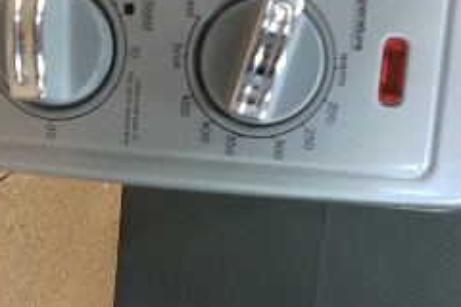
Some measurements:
How far into the scene is the shiny round knob seen at x=264, y=50, counting from the camera? 15.0 centimetres.
From this photo, how wide is the shiny round knob seen at x=264, y=50? 3.5 centimetres.
